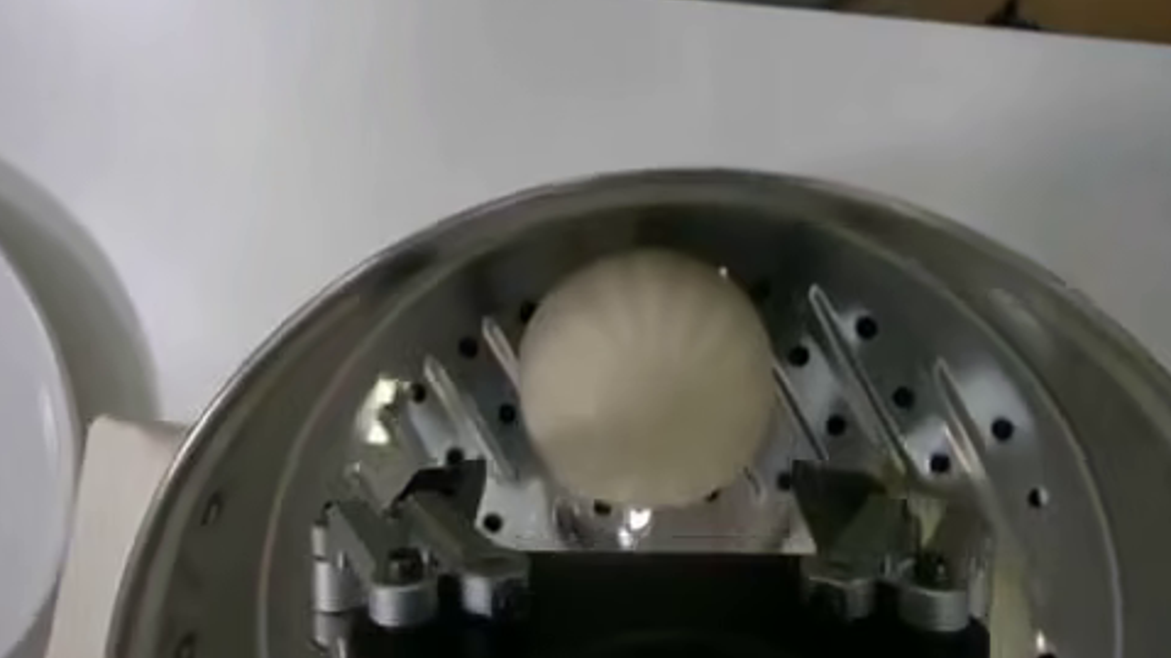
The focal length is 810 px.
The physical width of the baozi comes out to 0.074 meters.
